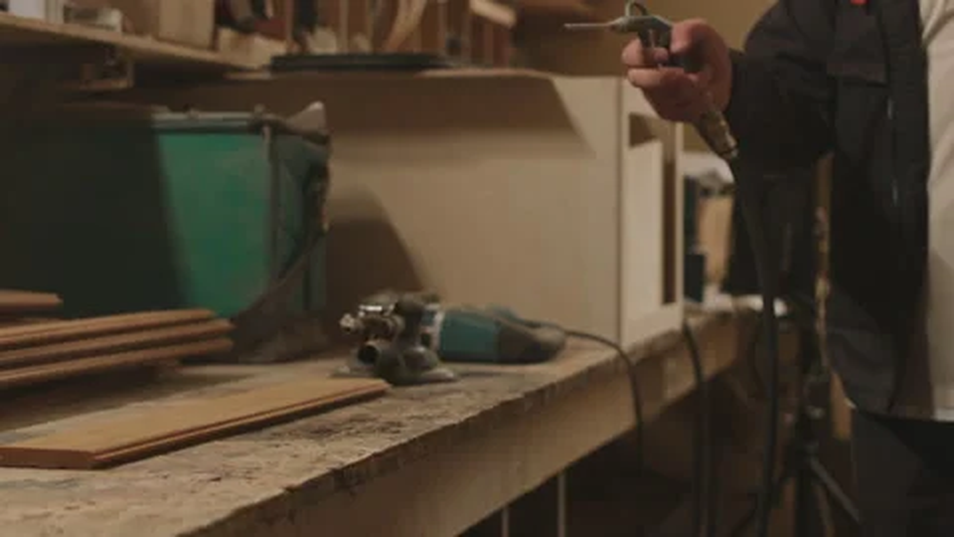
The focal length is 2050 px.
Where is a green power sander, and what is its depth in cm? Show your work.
Location: (440, 339)
Endpoints: (342, 329), (565, 339)
Size in pixels = sqrt((565 - 342)^2 + (339 - 329)^2) = 223 px
Physical size ≈ 27.8 cm
Depth = focal length * physical size / size in pixels = 2050 * 27.8 / 223 = 255.6 cm
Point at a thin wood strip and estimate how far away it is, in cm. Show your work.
Location: (231, 426)
Endpoints: (0, 450), (386, 386)
Size in pixels = sqrt((386 - 0)^2 + (450 - 386)^2) = 391 px
Physical size ≈ 37.8 cm
Depth = focal length * physical size / size in pixels = 2050 * 37.8 / 391 = 198.2 cm
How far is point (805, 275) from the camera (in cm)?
372.9
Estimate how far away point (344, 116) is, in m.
2.96
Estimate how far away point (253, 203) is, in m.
2.69
